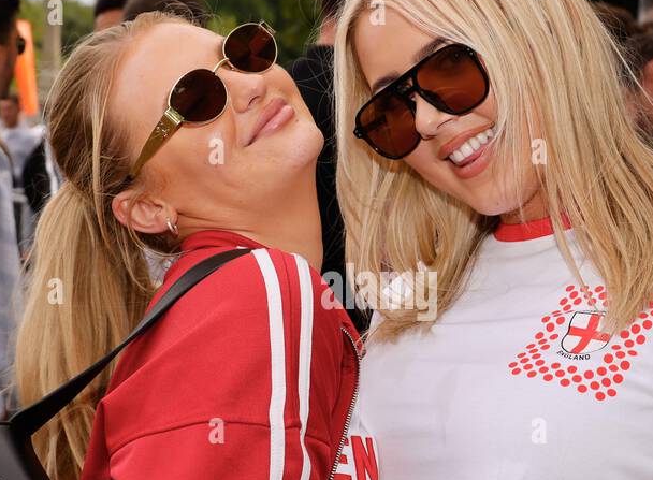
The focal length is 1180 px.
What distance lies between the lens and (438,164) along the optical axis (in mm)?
1857

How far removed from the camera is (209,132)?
198 centimetres

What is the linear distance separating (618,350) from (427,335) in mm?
345

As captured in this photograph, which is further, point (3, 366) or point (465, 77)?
point (3, 366)

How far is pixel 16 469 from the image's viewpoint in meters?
1.66

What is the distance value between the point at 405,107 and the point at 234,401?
1.92 ft

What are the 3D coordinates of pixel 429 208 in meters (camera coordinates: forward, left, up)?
(2.09, -0.18, 0.05)

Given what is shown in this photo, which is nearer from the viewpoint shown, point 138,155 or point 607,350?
point 607,350

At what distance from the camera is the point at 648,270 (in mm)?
1621

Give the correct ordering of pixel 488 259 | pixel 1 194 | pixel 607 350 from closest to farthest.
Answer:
1. pixel 607 350
2. pixel 488 259
3. pixel 1 194

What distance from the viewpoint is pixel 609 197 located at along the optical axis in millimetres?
1777

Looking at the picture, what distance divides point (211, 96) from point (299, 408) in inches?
25.0

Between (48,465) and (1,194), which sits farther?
(1,194)

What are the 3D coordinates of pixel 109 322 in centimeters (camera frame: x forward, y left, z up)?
(208, 38, -15)

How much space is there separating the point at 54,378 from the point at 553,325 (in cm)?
87

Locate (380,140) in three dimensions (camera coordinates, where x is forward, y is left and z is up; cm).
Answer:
(192, -9, 16)

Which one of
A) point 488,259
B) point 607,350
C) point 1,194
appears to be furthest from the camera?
point 1,194

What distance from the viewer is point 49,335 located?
2044 mm

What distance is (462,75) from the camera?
5.86 feet

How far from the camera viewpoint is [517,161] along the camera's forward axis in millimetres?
1780

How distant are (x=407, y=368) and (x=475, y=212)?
352mm

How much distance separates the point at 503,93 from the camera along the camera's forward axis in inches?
69.0

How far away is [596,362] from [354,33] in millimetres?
718
